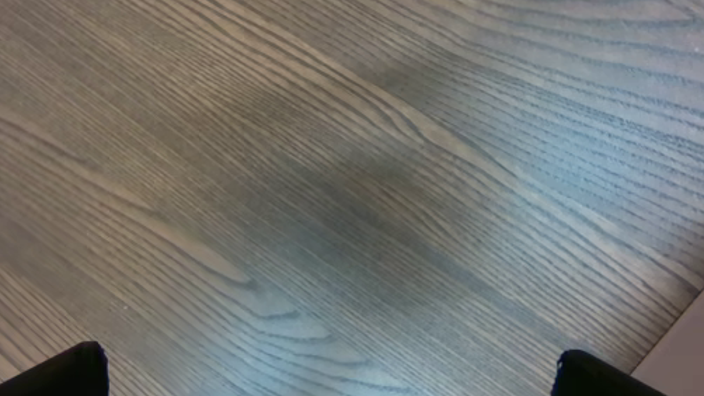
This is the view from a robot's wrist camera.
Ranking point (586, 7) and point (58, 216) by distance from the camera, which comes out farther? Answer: Point (58, 216)
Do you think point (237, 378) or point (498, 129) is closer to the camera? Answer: Point (498, 129)
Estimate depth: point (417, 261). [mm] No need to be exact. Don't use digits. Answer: Three hundred seven millimetres
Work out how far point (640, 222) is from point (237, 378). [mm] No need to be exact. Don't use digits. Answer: Two hundred ninety-five millimetres
